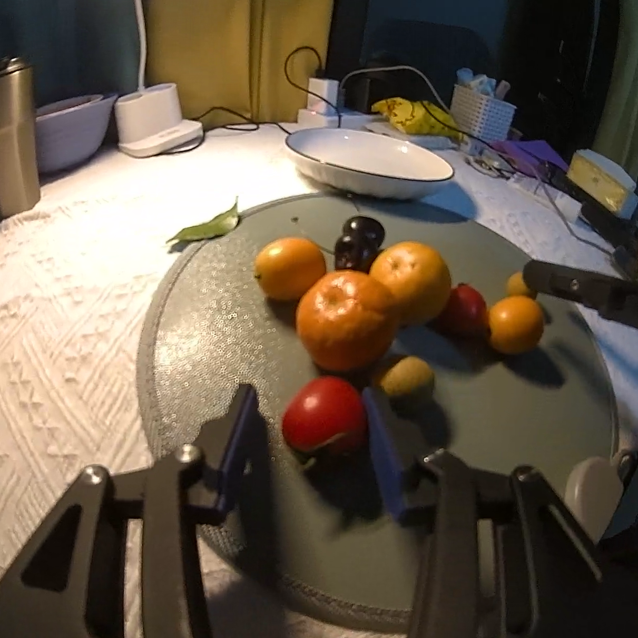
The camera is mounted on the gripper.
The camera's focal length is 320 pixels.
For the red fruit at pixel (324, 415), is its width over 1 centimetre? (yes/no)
yes
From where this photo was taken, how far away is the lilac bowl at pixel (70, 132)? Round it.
~25 centimetres
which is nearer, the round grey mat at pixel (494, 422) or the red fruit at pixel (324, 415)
the red fruit
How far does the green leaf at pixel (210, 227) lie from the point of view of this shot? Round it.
~22 centimetres
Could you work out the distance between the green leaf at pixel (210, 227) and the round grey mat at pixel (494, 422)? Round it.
~21 centimetres
